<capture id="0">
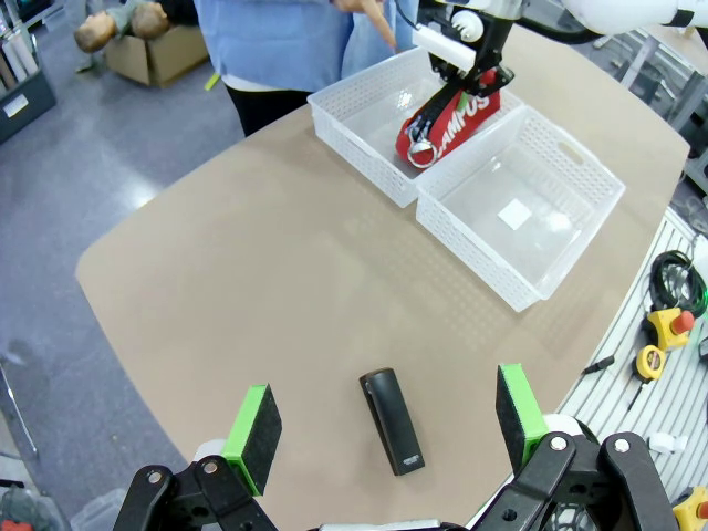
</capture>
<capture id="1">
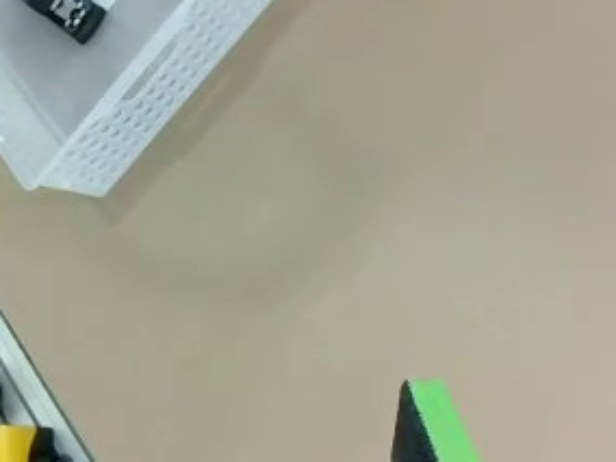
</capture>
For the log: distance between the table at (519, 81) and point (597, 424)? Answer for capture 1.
19 cm
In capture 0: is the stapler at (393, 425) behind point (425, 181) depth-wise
No
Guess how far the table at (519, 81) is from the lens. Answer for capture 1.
43 cm
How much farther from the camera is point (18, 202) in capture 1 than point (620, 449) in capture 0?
49 cm
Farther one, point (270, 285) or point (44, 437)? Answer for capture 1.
Point (44, 437)
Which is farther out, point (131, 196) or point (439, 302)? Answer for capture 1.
Point (131, 196)
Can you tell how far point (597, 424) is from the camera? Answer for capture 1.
38 cm
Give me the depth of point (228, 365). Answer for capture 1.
47 cm
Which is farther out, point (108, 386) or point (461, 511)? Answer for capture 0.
Point (108, 386)
